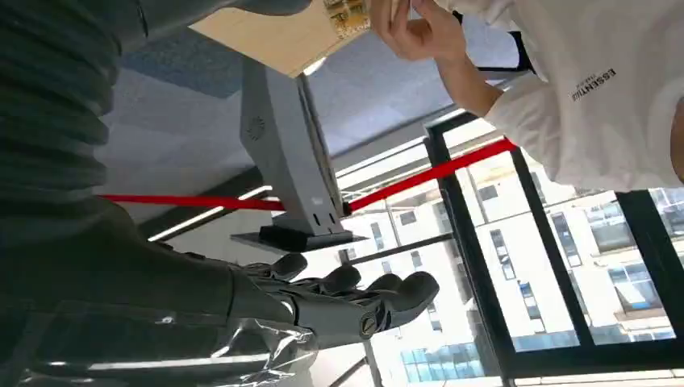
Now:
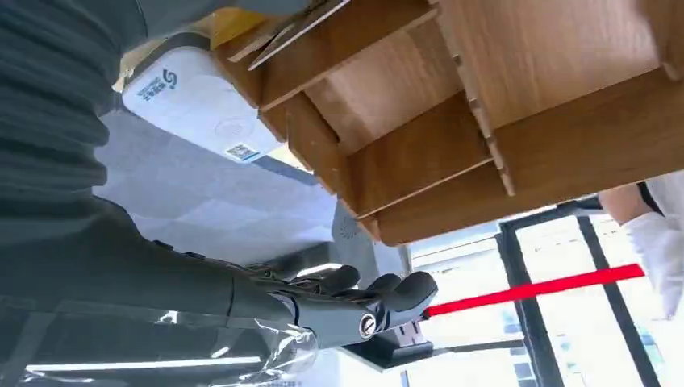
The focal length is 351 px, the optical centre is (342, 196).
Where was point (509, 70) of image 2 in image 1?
out of view
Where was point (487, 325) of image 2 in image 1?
[421, 226]
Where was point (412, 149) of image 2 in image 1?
out of view
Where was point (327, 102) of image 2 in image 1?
out of view
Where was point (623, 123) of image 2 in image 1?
out of view
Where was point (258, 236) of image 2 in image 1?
[181, 166]
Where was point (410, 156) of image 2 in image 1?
out of view
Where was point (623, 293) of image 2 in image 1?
[534, 179]
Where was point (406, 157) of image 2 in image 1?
out of view
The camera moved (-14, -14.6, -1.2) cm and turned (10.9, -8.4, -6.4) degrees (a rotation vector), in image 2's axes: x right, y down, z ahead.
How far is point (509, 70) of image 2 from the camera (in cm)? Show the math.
Same point in image 1: out of view, so can't triangulate
Depth ≈ 20.7 cm
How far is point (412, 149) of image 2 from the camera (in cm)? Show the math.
Same point in image 1: out of view, so can't triangulate
Depth ≈ 23.1 cm
